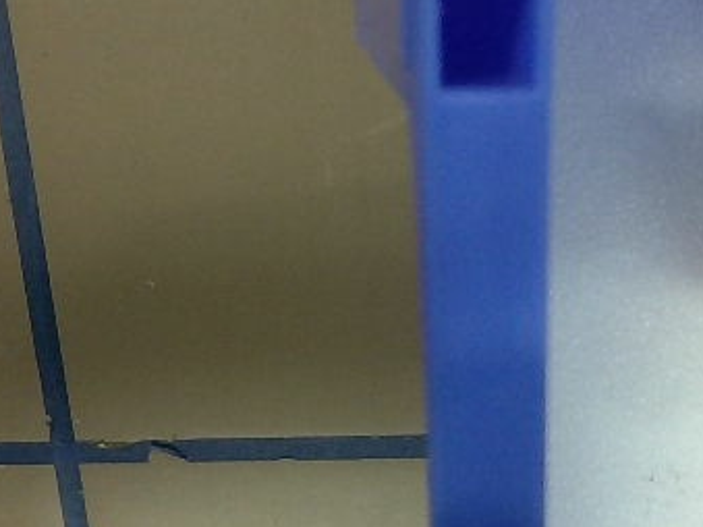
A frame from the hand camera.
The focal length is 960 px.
Find the distance between the surface at <19, 1> and the camera.
[A] 35.5 centimeters
[B] 19.2 centimeters
[C] 65.7 centimeters
[D] 121.5 centimeters
=> [A]
Find the distance between the surface at <117, 474> and the camera.
[A] 39.8 centimeters
[B] 70.3 centimeters
[C] 22.6 centimeters
=> [A]
Find the distance between the surface at <482, 453> and the camera.
[A] 4.7 centimeters
[B] 9.7 centimeters
=> [B]
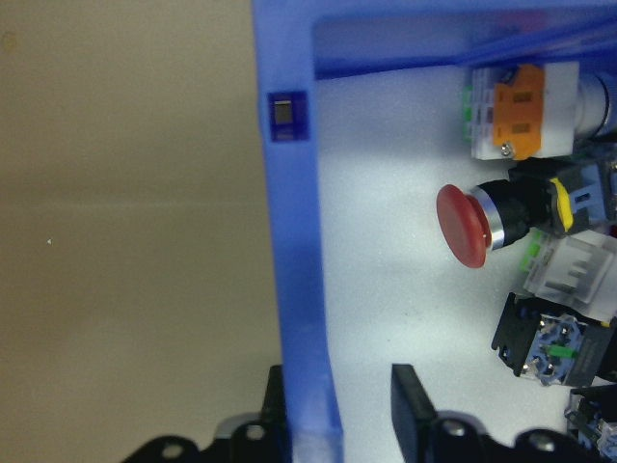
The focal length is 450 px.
Find the distance between the surface at <486, 320> and the camera.
[A] 6.1 centimeters
[B] 12.0 centimeters
[C] 23.5 centimeters
[D] 3.1 centimeters
=> [C]
Find the distance between the surface at <24, 95> and the camera.
[A] 33.0 centimeters
[B] 14.5 centimeters
[C] 21.9 centimeters
=> [C]
Find the distance between the surface at <601, 75> and the camera.
[A] 18.0 centimeters
[B] 63.9 centimeters
[C] 33.9 centimeters
[D] 9.6 centimeters
=> [A]
